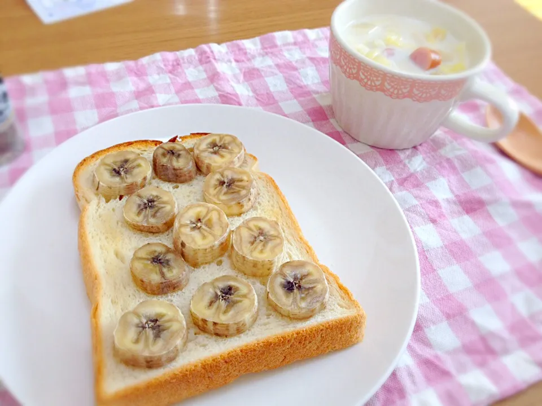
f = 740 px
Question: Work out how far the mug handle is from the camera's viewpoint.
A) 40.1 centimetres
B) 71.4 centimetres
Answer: A

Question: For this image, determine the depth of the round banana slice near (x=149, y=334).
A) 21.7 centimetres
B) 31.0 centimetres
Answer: B

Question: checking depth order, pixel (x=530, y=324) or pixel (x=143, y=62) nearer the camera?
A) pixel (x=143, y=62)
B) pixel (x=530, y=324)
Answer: B

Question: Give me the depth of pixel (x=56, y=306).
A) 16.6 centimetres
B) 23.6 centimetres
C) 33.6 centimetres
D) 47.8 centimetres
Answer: C

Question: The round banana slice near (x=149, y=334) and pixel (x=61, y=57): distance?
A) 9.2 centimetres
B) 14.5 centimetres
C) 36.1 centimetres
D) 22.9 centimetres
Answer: D

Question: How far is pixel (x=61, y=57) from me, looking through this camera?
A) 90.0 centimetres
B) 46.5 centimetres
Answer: B

